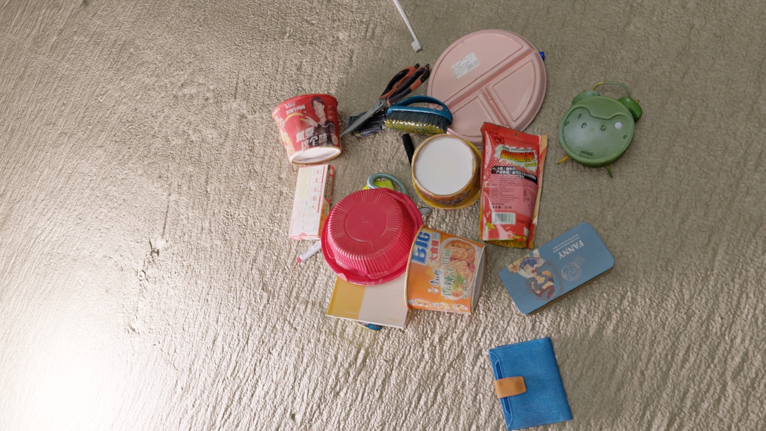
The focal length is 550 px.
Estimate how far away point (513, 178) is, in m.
0.91
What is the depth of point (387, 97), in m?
1.09
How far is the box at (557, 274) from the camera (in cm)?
89.3
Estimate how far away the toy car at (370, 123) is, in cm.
111.8
